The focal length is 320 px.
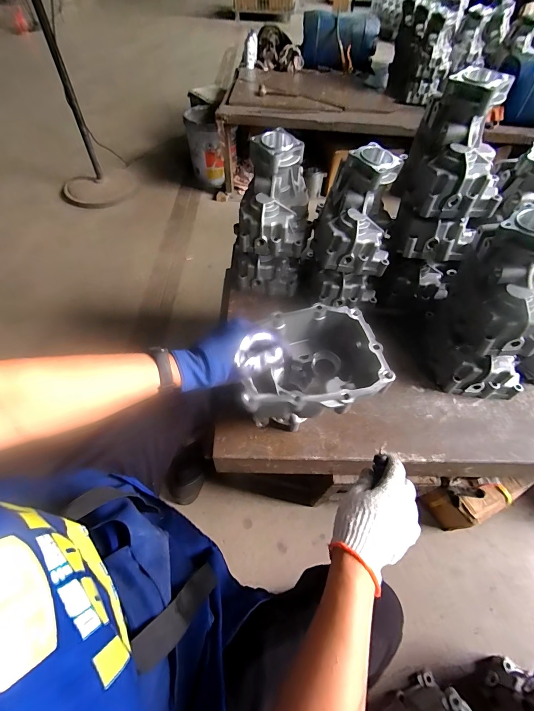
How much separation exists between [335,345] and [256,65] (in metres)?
2.394

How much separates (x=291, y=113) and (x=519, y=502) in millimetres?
1888

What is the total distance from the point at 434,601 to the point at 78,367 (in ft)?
3.246

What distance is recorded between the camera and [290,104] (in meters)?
1.690

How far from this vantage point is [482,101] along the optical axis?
1.917 feet

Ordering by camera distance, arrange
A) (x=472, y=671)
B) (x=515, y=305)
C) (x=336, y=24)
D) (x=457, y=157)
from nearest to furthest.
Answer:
1. (x=515, y=305)
2. (x=457, y=157)
3. (x=472, y=671)
4. (x=336, y=24)

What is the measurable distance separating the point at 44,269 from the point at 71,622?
1787mm

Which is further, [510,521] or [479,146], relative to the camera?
[510,521]

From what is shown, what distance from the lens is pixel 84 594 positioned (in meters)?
0.229

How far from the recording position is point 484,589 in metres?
0.824

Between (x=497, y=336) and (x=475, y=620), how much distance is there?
72.0 centimetres

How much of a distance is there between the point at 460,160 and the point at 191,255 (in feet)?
3.965

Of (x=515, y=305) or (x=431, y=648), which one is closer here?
(x=515, y=305)

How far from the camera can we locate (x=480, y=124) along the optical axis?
622 millimetres

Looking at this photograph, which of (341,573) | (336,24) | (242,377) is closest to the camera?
(341,573)

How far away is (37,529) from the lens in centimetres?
23.5

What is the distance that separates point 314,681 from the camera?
0.888 feet

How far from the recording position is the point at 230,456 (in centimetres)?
60.1

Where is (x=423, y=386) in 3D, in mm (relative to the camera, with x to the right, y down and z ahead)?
(349, 70, 711)

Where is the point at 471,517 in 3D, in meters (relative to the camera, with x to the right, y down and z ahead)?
(0.506, 0.402, 0.792)

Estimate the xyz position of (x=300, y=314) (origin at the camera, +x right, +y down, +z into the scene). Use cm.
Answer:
(5.9, -7.3, 56.4)

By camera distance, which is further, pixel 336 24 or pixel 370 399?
pixel 336 24

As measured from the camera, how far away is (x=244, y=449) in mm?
608
